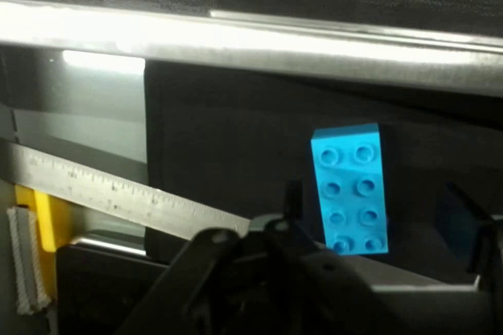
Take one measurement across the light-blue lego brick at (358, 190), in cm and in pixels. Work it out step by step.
Real size ~ 3.4 cm
Endpoints: (317, 194), (383, 188)
Size in pixels = sqrt((383 - 317)**2 + (194 - 188)**2) = 66 px
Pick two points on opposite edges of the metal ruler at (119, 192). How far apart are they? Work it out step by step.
Real size ~ 2.5 cm
Endpoints: (111, 216), (124, 178)
Size in pixels = sqrt((124 - 111)**2 + (216 - 178)**2) = 40 px
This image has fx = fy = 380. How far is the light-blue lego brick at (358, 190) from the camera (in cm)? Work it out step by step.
Depth = focal length * real size / size in pixels = 380 * 3.4 / 66 = 19.6 cm
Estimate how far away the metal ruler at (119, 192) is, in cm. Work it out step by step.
Depth = focal length * real size / size in pixels = 380 * 2.5 / 40 = 23.8 cm
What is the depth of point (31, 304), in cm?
25.7
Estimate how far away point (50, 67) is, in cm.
23.4
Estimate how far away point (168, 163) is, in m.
0.23
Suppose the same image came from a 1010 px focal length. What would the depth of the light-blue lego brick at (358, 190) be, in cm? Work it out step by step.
Depth = focal length * real size / size in pixels = 1010 * 3.4 / 66 = 52.0 cm
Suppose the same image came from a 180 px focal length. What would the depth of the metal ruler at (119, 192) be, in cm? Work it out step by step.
Depth = focal length * real size / size in pixels = 180 * 2.5 / 40 = 11.2 cm
